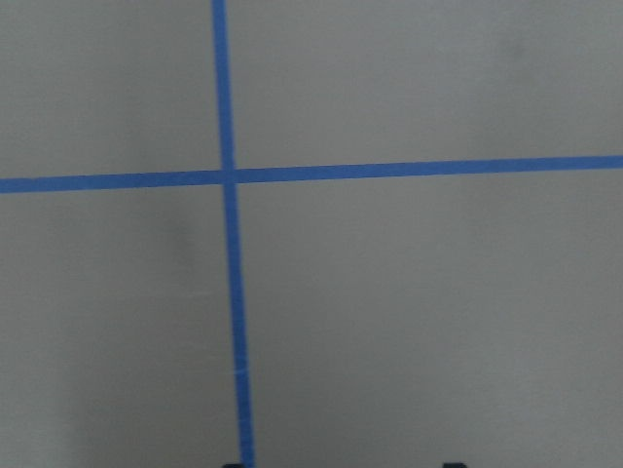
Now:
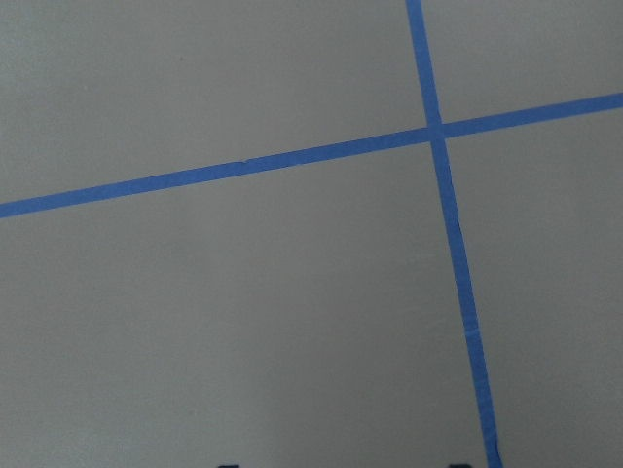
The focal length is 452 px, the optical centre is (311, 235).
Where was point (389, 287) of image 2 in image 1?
[166, 320]
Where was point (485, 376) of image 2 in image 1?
[248, 414]
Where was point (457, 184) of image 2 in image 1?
[242, 228]
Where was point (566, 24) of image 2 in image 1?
[359, 93]
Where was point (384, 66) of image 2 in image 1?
[186, 107]
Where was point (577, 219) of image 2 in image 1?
[350, 273]
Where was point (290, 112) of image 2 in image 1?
[88, 138]
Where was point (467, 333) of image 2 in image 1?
[236, 371]
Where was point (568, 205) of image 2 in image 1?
[342, 259]
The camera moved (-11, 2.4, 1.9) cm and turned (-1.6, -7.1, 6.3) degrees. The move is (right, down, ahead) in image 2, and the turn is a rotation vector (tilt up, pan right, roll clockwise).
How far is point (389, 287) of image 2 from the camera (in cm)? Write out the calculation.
Same point in image 1: (166, 320)
Lens distortion: small
Without the rotation = (166, 320) rotated by (1.6, 7.1, -6.3) degrees = (235, 317)
Parallax in x = 235 - 389 = -154 px
Pixels from centre = 235 - 311 = -76 px
Depth = (focal length · move right - pixels from centre · move ahead) / parallax = (452 · (-11) - (-76) · 1.9) / (-154) = (-4972 - (-144.4)) / (-154) = -4827.6 / (-154) = 31.3 cm
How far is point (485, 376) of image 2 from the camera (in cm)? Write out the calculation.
Same point in image 1: (248, 414)
Lens distortion: small
Without the rotation = (248, 414) rotated by (1.6, 7.1, -6.3) degrees = (324, 401)
Parallax in x = 324 - 485 = -161 px
Pixels from centre = 324 - 311 = 13 px
Depth = (focal length · move right - pixels from centre · move ahead) / parallax = (452 · (-11) - 13 · 1.9) / (-161) = (-4972 - 24.7) / (-161) = -4996.7 / (-161) = 31.0 cm
